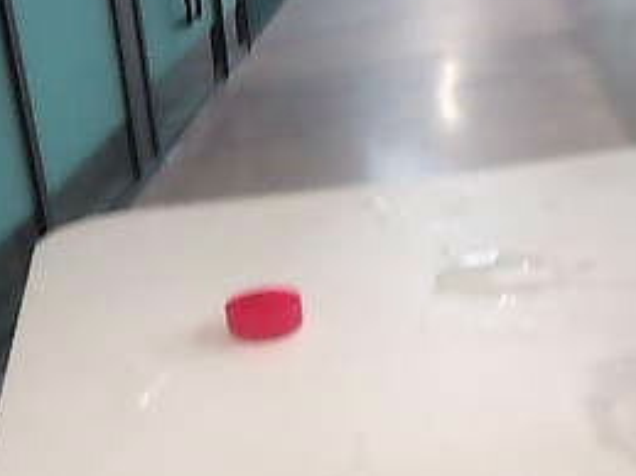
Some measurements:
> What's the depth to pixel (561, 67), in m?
Approximately 4.38 metres.
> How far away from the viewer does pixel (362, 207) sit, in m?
Estimated at 0.62 metres.
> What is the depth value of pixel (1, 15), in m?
The camera is 2.57 metres from pixel (1, 15).
